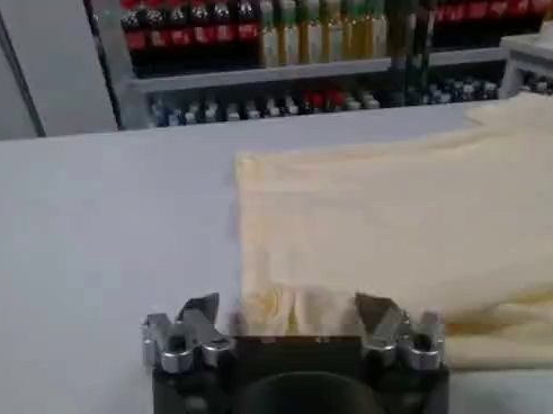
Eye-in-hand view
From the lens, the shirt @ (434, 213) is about 327 millimeters away.
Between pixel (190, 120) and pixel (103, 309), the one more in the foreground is pixel (103, 309).
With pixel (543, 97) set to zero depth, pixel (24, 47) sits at 1055 millimeters.
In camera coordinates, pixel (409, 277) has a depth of 258 millimeters.
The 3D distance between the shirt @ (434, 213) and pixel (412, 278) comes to 94 millimeters.
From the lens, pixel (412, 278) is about 257 millimeters away.
